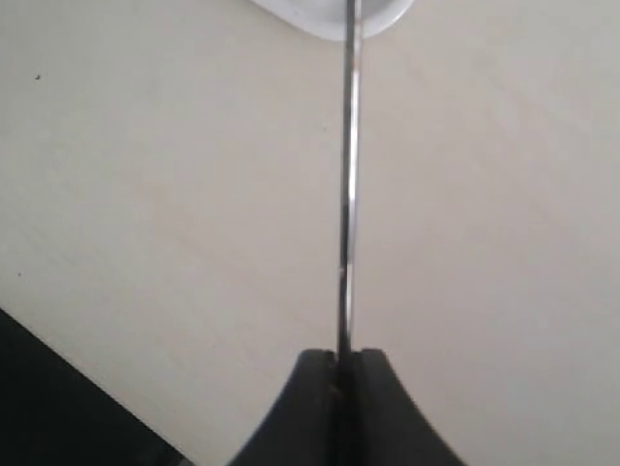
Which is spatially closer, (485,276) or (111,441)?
(485,276)

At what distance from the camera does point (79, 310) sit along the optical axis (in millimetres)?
277

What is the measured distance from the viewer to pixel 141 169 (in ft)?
0.879

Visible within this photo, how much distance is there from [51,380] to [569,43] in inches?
11.22

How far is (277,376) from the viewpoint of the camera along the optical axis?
27.0cm

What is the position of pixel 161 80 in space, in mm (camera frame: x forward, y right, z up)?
(263, -60, 62)

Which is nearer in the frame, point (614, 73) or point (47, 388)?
point (614, 73)

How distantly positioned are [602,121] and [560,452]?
13.4 centimetres

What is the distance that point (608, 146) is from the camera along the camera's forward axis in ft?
0.810

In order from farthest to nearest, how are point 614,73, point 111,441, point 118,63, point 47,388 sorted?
point 111,441 → point 47,388 → point 118,63 → point 614,73

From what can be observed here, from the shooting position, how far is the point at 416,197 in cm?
25.7

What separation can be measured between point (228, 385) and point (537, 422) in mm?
128

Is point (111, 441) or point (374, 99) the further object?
point (111, 441)

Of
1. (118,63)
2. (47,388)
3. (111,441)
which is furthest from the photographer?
(111,441)

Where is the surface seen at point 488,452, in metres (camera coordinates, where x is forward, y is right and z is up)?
(0.264, 0.073, -0.090)

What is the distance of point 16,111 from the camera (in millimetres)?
271

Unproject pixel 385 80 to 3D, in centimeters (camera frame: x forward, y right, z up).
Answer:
(25.4, 3.0, 6.1)

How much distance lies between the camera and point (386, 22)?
24.4 centimetres

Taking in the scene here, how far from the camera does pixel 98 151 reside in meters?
0.269

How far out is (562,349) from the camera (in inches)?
10.11

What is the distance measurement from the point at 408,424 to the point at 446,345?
179mm

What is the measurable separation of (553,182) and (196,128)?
0.145m

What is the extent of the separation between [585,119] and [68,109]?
0.208 metres
